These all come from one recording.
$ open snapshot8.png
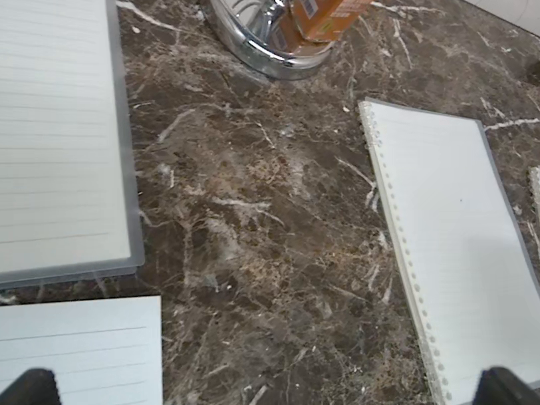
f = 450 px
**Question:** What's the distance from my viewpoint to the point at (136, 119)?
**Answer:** Approximately 31.4 cm.

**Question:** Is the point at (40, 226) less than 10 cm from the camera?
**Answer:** no

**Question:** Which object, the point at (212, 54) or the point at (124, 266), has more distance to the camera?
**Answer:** Looks like the point at (212, 54).

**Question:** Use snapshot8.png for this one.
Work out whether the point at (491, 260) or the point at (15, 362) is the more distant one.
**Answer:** Probably the point at (491, 260).

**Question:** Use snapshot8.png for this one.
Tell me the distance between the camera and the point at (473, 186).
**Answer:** Maybe 48.6 cm.

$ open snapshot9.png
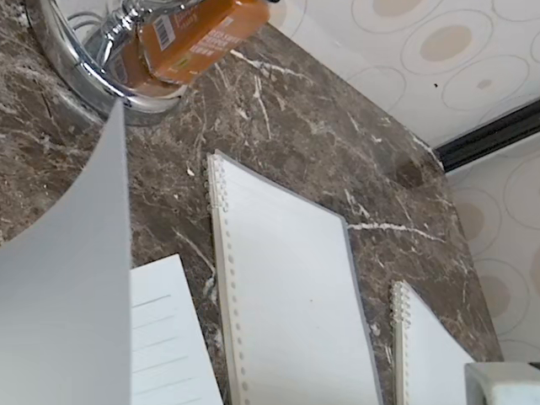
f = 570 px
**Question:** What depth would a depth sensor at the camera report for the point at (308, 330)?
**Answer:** I'd say 47.5 cm.

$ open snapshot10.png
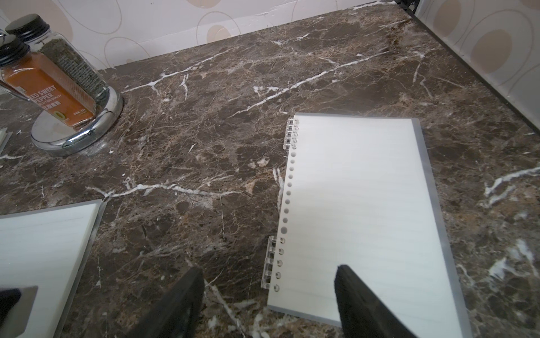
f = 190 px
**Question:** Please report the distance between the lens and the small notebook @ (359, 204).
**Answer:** 19.5 cm from the camera.

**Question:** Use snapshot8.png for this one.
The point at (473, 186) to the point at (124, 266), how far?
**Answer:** The distance is about 37.7 cm.

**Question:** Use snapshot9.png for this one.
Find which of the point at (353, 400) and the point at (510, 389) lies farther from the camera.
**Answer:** The point at (353, 400) is farther.

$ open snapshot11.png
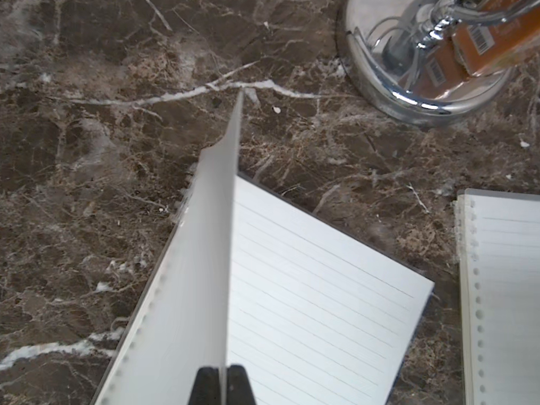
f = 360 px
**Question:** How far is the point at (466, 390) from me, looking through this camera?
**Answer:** 28.7 cm.

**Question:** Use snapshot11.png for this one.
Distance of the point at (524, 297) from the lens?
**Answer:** The depth is 30.4 cm.

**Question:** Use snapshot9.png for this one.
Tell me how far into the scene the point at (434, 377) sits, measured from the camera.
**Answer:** Depth: 61.9 cm.

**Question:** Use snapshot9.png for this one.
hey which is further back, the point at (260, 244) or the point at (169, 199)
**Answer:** The point at (260, 244) is further.

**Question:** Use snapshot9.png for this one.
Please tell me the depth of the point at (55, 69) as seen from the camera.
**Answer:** 35.7 cm from the camera.

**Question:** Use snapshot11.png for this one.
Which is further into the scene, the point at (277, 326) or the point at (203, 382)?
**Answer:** The point at (277, 326), I'd say.

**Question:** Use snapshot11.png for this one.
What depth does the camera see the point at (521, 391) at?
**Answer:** The camera is 29.3 cm from the point at (521, 391).

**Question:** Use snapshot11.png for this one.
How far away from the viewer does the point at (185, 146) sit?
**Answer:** I'd estimate 27.3 cm.

